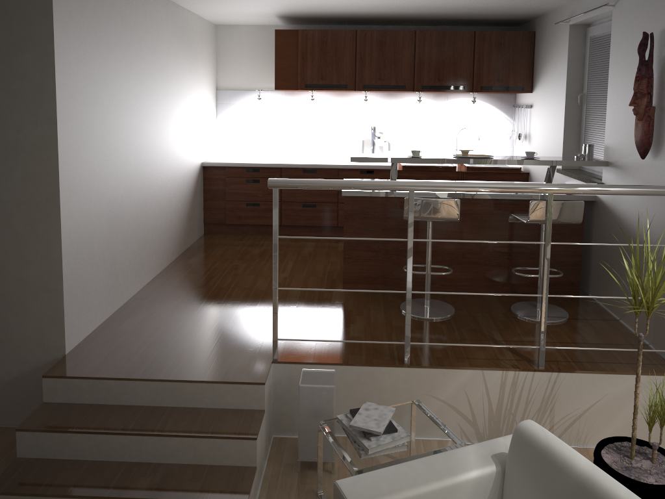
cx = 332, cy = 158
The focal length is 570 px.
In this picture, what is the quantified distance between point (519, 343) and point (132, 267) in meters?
2.78

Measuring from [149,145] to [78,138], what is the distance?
1169 millimetres

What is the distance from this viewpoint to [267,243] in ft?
19.4

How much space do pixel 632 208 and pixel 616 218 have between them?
0.82ft

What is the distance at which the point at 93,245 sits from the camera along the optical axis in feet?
11.9

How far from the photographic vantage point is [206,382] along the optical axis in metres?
3.02

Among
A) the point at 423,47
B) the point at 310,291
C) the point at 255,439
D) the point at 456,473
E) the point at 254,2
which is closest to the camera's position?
the point at 456,473

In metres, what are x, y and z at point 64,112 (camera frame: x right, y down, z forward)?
(-1.53, -0.26, 3.24)

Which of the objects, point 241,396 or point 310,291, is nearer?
point 241,396

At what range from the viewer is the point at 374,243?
446 centimetres

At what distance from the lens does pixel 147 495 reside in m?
2.57

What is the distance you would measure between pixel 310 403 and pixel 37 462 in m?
1.37

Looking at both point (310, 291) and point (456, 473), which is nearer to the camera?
point (456, 473)

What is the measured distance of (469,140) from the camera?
6647 mm

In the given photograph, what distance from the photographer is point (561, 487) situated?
1908 millimetres

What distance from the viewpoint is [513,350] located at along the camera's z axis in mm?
3430

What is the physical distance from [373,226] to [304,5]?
85.3 inches

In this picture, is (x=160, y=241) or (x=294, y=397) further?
(x=160, y=241)

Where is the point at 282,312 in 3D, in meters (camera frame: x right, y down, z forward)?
(-0.35, 1.08, 3.99)

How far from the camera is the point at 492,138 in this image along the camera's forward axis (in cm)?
663

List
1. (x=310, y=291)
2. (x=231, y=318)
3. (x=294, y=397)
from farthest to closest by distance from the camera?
(x=310, y=291) > (x=231, y=318) > (x=294, y=397)

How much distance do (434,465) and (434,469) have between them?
0.9 inches

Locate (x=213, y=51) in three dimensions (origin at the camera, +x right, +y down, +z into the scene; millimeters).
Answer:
(-1374, -1231, 6557)
